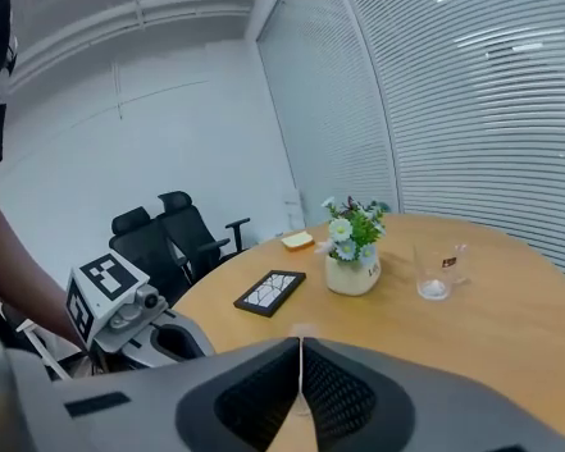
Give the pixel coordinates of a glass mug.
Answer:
(438, 272)

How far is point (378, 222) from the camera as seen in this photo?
1.097ft

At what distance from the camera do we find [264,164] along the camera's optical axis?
1920 millimetres

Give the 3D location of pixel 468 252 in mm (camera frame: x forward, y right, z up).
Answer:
(353, 464, -58)

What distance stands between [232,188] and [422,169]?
159.2cm

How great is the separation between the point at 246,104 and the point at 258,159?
578 mm

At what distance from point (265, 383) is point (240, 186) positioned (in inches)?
75.23

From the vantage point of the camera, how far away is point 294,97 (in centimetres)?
136.4

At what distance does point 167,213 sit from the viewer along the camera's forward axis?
144.1 cm

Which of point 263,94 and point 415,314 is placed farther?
point 263,94

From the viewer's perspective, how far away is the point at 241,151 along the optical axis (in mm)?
1840

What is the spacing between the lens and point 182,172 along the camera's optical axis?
66.98 inches

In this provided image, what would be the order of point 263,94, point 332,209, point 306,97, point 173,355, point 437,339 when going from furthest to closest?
point 263,94 > point 306,97 > point 332,209 > point 437,339 > point 173,355

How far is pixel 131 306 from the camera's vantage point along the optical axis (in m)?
0.178

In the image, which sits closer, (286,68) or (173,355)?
(173,355)

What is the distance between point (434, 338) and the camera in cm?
19.7

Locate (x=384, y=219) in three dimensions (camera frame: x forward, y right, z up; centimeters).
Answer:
(73.6, 42.4, 3.3)

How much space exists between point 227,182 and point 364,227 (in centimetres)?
172.3
